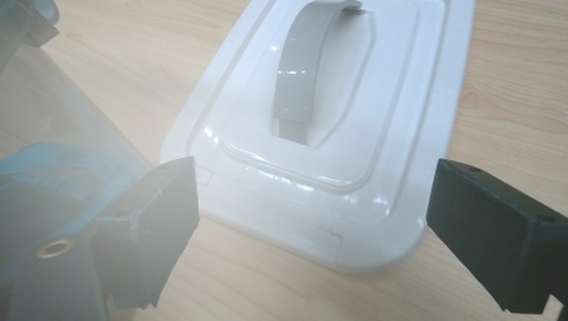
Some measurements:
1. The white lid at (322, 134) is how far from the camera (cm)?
18.4 cm
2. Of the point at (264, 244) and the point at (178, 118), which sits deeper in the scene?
the point at (178, 118)
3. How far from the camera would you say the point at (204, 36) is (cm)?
25.0 cm
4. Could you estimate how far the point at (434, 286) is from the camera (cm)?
14.7 cm
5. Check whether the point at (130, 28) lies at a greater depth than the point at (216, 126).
yes
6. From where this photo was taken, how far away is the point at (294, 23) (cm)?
17.6 cm
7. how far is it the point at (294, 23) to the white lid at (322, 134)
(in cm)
7.0 cm
